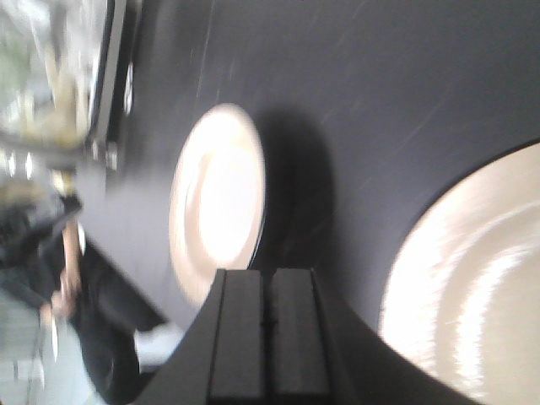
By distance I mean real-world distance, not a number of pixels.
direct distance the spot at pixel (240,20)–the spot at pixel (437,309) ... 45.6cm
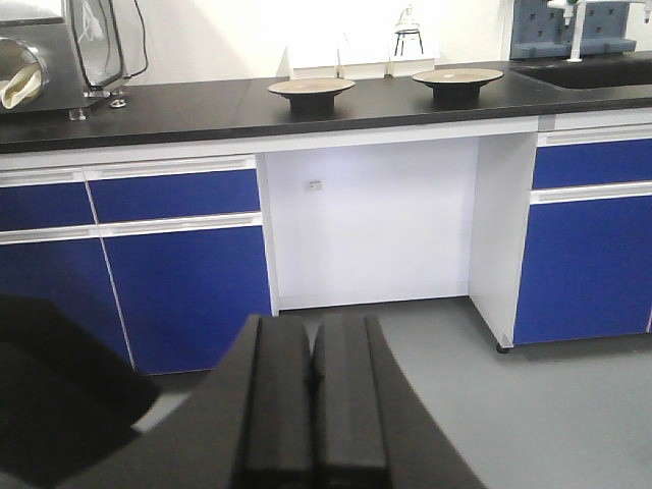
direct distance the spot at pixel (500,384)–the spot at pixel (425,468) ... 147.5cm
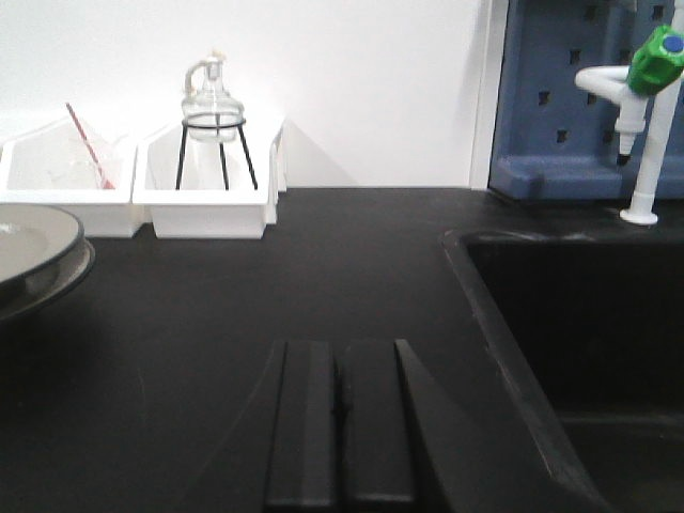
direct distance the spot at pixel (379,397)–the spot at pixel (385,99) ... 73.8cm
